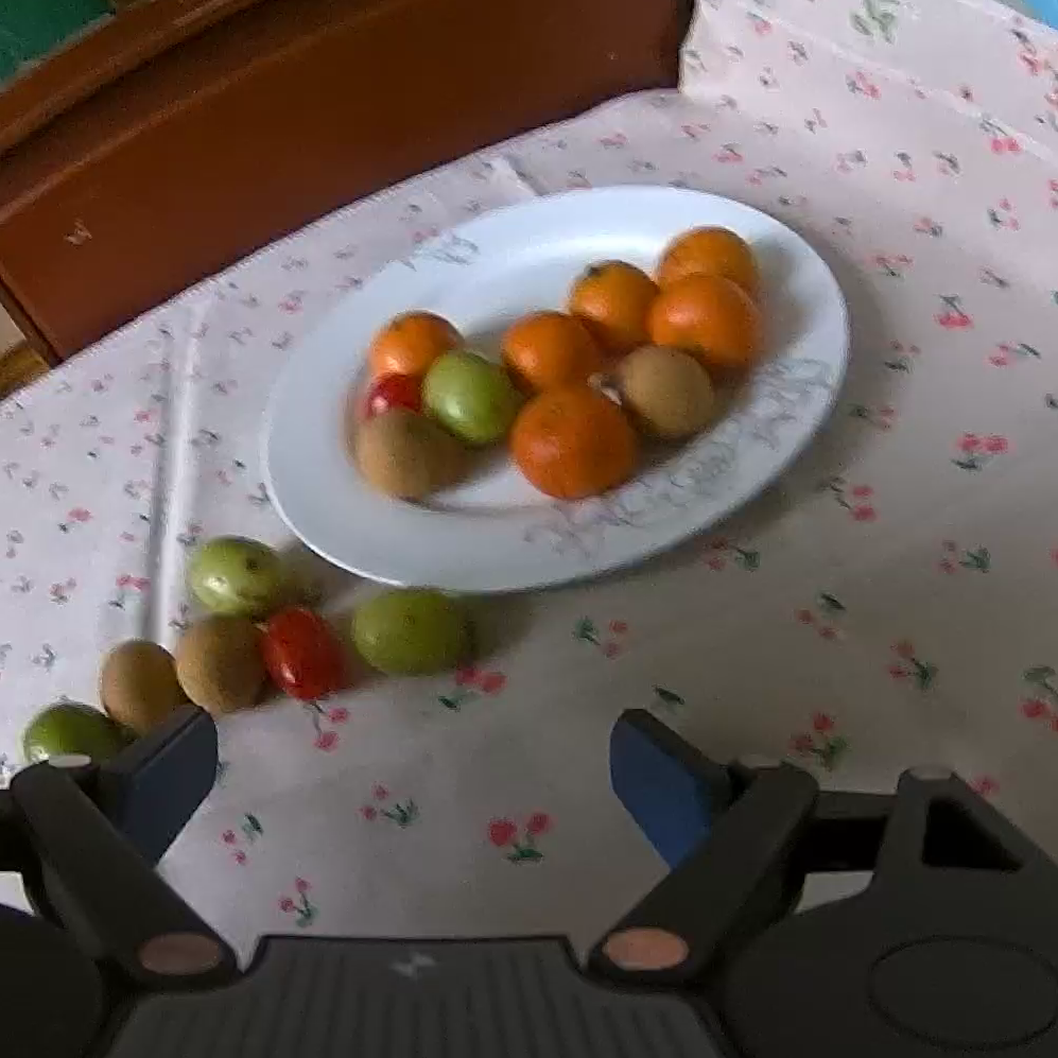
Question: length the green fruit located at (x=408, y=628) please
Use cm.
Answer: 3.0 cm

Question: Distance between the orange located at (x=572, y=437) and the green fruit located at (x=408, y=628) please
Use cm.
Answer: 6.6 cm

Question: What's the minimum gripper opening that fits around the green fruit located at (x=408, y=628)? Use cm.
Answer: 2.1 cm

